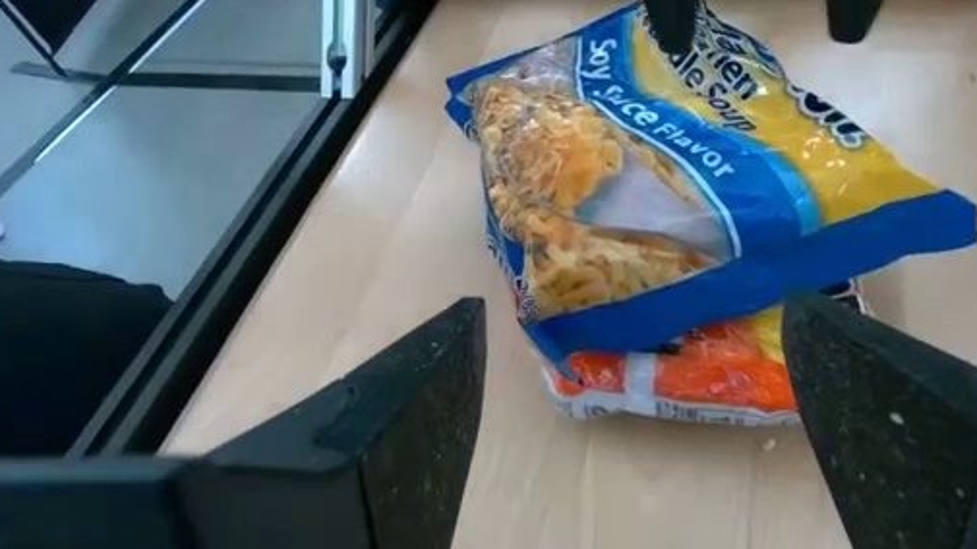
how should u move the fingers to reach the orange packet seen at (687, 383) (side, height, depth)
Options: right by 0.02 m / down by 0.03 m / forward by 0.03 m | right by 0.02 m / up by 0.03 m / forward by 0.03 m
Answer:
right by 0.02 m / down by 0.03 m / forward by 0.03 m
